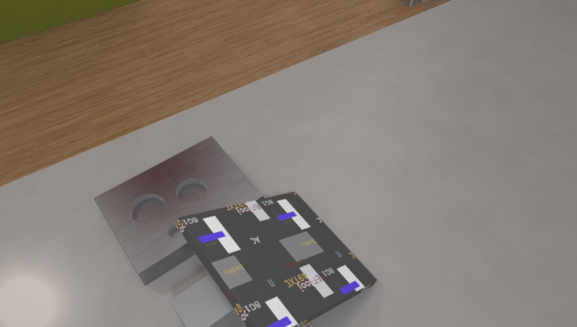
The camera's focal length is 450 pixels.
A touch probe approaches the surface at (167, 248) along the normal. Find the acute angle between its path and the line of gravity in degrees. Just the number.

0

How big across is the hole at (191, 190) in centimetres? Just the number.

4.1

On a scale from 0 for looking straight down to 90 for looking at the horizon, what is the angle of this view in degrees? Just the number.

37

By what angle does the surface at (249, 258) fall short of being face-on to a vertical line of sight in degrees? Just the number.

31

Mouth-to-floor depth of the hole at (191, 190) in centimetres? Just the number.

1.3

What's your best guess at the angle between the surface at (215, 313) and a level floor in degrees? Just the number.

0

